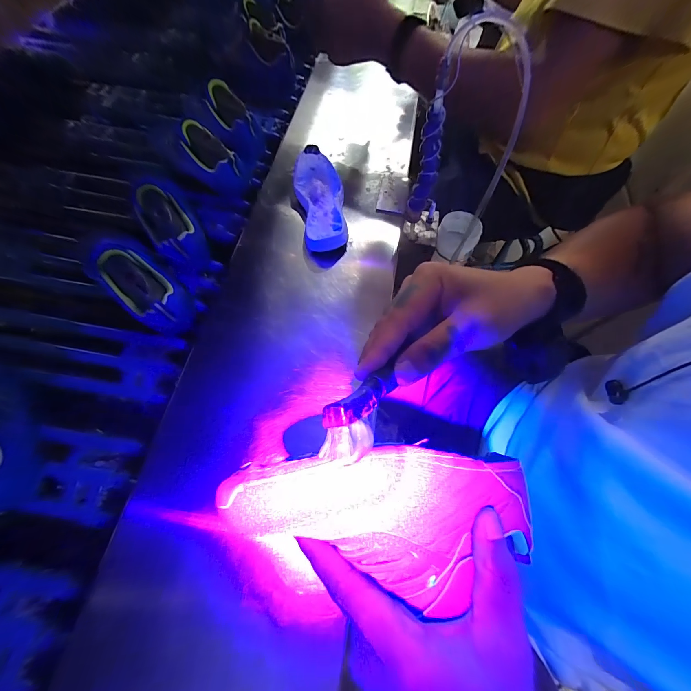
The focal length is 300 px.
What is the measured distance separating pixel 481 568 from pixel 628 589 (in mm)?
101

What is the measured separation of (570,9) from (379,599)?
1.953 feet

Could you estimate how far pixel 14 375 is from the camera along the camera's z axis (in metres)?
0.388

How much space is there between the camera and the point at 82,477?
348 mm

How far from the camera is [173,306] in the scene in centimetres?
38.9

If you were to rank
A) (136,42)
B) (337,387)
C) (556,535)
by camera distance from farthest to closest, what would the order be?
1. (136,42)
2. (337,387)
3. (556,535)

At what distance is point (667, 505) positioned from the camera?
182 mm

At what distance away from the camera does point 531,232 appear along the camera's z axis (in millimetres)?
723

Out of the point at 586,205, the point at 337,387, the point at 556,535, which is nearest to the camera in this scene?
the point at 556,535

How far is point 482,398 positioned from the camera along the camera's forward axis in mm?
412

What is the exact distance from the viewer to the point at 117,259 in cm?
36.9

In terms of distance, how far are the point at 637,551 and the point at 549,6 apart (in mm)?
554

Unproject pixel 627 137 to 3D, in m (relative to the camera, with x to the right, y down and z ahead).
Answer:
(0.490, -0.362, 0.526)

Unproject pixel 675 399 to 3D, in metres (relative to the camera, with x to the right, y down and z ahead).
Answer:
(0.228, 0.037, 0.209)

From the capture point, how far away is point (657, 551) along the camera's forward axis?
0.177 meters

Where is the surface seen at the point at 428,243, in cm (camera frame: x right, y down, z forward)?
(14.7, -18.1, 53.6)

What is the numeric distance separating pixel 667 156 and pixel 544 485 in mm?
696

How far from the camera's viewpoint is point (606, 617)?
7.31 inches

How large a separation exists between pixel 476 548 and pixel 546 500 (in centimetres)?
14.4

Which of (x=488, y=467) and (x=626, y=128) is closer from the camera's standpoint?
(x=488, y=467)

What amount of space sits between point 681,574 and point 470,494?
114mm

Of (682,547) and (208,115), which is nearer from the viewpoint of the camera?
(682,547)

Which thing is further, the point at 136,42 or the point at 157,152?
the point at 136,42
